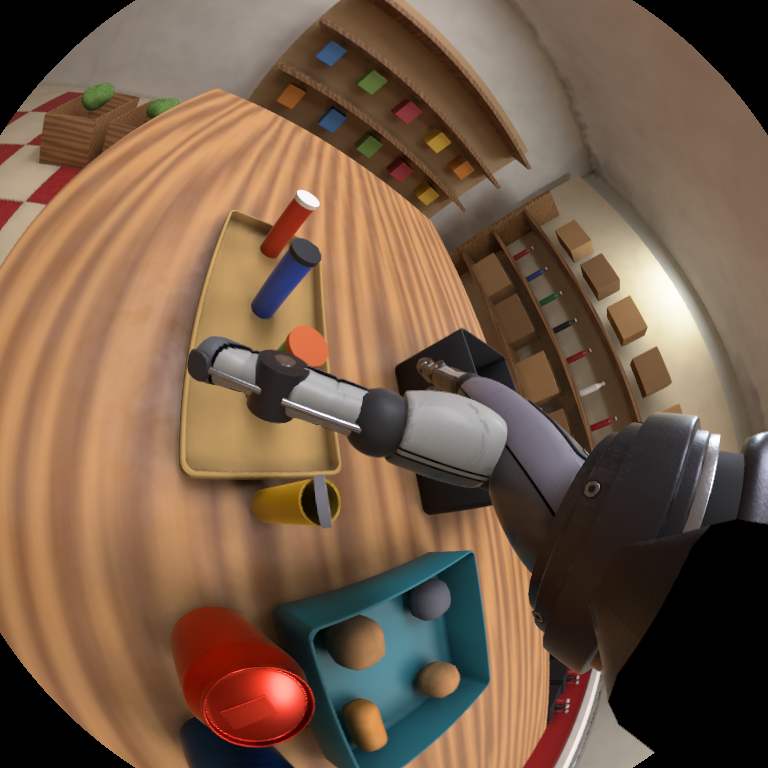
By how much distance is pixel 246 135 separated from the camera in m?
0.337

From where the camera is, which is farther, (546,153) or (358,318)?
(546,153)

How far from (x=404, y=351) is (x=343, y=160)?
0.653 m

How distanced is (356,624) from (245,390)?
19.6 cm

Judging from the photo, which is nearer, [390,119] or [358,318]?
[358,318]

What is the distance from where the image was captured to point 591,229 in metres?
2.298

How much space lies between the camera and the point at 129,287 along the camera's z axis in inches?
5.90

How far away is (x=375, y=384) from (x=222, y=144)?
1.594ft

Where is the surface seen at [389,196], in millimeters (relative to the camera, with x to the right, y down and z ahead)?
(17, -590, 730)

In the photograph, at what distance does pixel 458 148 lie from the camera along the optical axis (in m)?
1.913

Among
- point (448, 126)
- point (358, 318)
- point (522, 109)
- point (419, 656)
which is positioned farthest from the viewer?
point (522, 109)

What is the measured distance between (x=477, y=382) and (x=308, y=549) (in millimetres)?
186

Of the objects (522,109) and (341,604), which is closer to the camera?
(341,604)

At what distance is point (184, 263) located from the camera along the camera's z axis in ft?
0.646

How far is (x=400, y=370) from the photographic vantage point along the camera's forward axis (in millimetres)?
358

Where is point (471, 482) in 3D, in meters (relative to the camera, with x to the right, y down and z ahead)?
(0.025, 0.028, 0.071)

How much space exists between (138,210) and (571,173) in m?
4.753

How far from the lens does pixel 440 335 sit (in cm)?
53.0

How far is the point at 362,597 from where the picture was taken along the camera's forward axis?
0.159 m

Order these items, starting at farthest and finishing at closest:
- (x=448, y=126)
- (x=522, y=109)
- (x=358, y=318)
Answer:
1. (x=522, y=109)
2. (x=448, y=126)
3. (x=358, y=318)

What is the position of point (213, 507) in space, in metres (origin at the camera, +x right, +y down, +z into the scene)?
(-0.119, 0.086, 0.153)

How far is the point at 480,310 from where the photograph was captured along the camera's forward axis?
3.348m

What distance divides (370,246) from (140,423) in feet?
1.527
